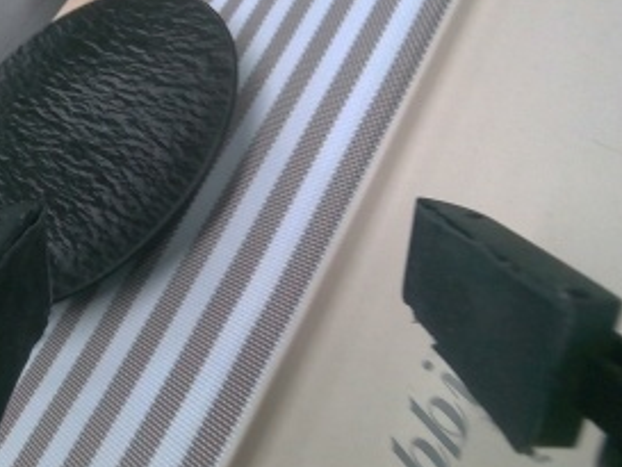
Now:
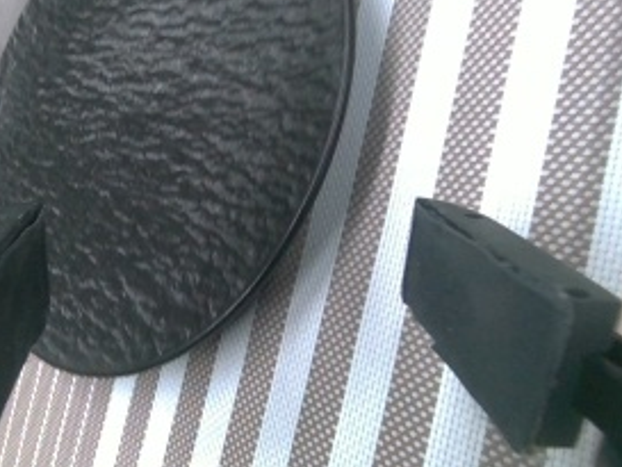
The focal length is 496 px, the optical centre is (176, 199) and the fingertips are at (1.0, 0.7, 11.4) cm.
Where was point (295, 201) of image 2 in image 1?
[160, 219]
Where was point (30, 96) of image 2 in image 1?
[7, 105]
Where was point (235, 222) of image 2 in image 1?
[122, 227]
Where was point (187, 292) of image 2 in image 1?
[75, 264]
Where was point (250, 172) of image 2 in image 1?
[142, 199]
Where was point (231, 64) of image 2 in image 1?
[154, 129]
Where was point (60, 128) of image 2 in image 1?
[22, 135]
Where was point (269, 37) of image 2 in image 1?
[183, 120]
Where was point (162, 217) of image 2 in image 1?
[75, 215]
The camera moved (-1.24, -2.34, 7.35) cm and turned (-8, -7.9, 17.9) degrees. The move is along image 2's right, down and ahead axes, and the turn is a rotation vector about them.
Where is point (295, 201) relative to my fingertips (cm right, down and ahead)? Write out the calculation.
Same point in image 1: (160, 219)
Lens distortion: small
With the camera's turn undone = (160, 219) rotated by (8, 7.9, -17.9) degrees = (224, 144)
Parallax in x = 224 - 295 = -71 px
Pixels from centre = 224 - 176 = 48 px
Depth = (focal length * move right - pixels from centre * move ahead) / parallax = (496 * (-1.24) - 48 * 7.35) / (-71) = (-615.04 - 352.8) / (-71) = -967.84 / (-71) = 13.6 cm
Right of the camera = (x - centre x) * depth / focal length = (295 - 176) * 13.6 / 496 = 3.3 cm
Down from the camera = (y - centre y) * depth / focal length = (201 - 199) * 13.6 / 496 = 0.1 cm
Offset = (right, down, depth) - fingertips = (3.3, 0.1, 13.6) - (1.0, 0.7, 11.4) = (2.3, -0.6, 2.2) cm
Between the fingers? no
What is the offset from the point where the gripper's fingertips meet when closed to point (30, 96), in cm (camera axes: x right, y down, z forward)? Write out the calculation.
Same point in image 1: (7, 105)
Lens distortion: small, but the shift is too small to rely on once the turn is undone
Estimated depth: about 25.5 cm
Right of the camera = (x - centre x) * depth / focal length = (30 - 176) * 25.5 / 496 = -7.5 cm
Down from the camera = (y - centre y) * depth / focal length = (96 - 199) * 25.5 / 496 = -5.3 cm
Offset = (right, down, depth) - fingertips = (-7.5, -5.3, 25.5) - (1.0, 0.7, 11.4) = (-8.5, -6.0, 14.1) cm
Between the fingers? no
